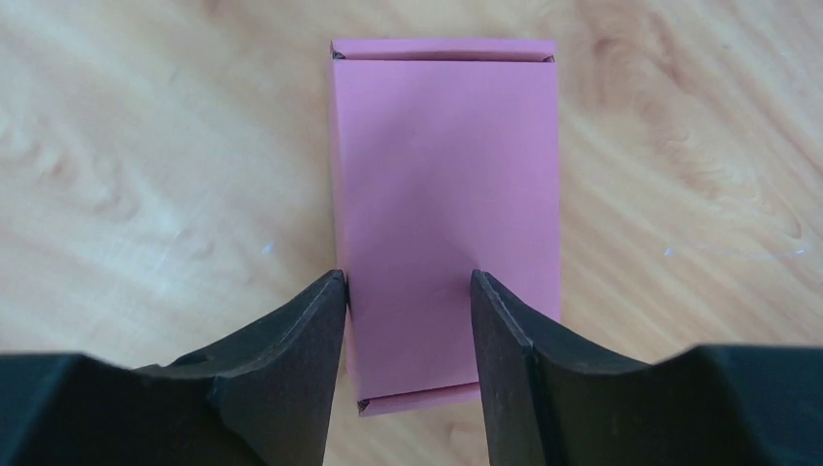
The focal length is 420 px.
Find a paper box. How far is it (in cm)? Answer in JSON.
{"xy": [444, 104], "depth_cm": 13.9}
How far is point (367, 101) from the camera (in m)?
0.14
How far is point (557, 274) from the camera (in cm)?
15.5
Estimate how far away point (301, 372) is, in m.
0.09
